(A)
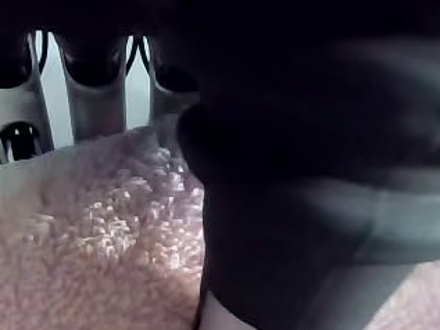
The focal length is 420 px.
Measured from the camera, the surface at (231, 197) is 6.4 centimetres away.
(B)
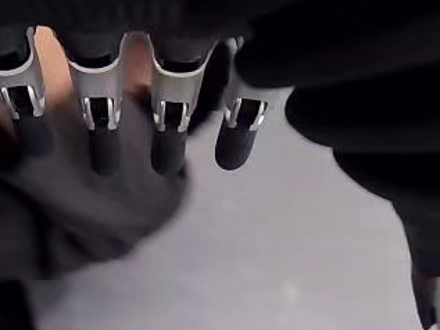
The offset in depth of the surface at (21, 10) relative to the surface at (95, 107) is -9.4 centimetres.
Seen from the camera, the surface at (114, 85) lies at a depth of 19.1 centimetres.
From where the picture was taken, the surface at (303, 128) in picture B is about 12.9 centimetres away.
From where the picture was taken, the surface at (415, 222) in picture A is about 6.3 centimetres away.
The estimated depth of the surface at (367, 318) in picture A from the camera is 7.5 centimetres.
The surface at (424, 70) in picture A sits 5.4 centimetres from the camera.
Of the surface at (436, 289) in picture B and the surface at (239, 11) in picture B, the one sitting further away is the surface at (436, 289) in picture B.
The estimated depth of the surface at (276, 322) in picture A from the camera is 7.1 centimetres.
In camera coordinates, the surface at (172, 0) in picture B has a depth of 10.2 centimetres.
